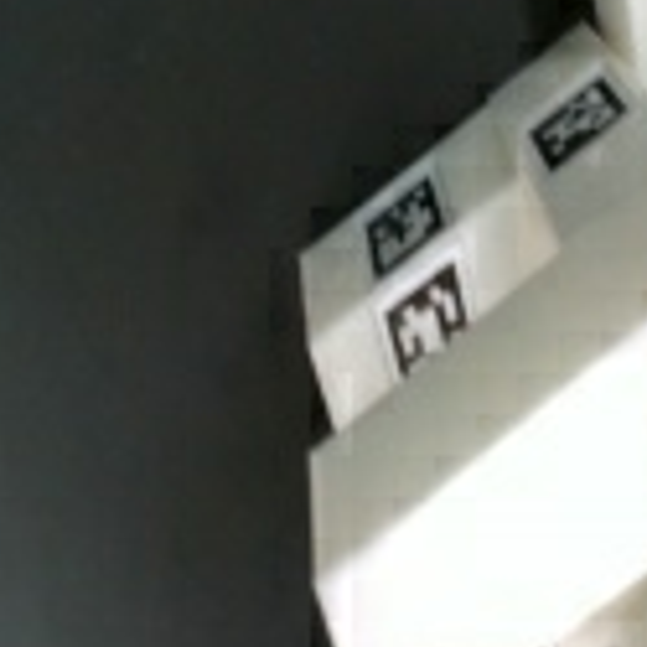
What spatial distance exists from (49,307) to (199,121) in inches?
2.14

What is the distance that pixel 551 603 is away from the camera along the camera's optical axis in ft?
0.512

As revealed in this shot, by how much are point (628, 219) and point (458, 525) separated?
0.052 meters

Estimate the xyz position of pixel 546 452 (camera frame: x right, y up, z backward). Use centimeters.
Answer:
(4.2, -1.4, -14.9)

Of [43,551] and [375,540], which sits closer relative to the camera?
[375,540]

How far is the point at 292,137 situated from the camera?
9.42 inches

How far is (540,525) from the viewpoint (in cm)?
15.2

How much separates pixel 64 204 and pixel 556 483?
0.152m

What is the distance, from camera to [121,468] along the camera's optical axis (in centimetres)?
26.0

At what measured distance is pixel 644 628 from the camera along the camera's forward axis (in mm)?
181

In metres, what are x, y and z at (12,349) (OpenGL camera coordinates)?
(-0.090, -0.005, -0.250)

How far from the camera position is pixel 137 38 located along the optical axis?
0.232 meters

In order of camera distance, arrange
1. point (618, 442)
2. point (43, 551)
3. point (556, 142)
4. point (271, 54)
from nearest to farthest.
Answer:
point (618, 442) → point (556, 142) → point (271, 54) → point (43, 551)

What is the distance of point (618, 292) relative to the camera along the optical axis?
154 mm

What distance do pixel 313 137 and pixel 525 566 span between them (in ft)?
0.363

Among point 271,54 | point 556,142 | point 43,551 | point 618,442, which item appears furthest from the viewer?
point 43,551

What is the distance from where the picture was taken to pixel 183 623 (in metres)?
0.273

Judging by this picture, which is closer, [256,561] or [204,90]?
[204,90]

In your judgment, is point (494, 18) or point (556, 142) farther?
point (494, 18)

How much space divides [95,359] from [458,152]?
0.113 meters

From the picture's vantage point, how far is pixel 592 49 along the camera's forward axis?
22.0cm

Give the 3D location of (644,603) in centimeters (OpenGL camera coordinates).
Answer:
(7.1, -3.5, -17.5)

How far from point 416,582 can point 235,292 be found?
0.361 ft
